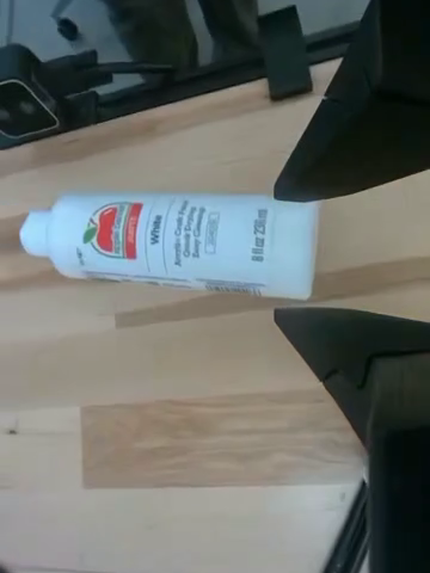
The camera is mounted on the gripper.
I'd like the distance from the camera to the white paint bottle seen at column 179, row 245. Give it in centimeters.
18.0
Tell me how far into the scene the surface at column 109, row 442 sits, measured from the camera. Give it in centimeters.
22.5
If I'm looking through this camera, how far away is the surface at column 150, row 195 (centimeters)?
19.6
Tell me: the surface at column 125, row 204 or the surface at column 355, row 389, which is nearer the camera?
surface at column 355, row 389
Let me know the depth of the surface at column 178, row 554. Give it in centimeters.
20.4
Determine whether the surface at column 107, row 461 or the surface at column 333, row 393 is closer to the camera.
surface at column 333, row 393
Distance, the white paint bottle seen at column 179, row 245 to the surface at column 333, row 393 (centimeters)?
12.3
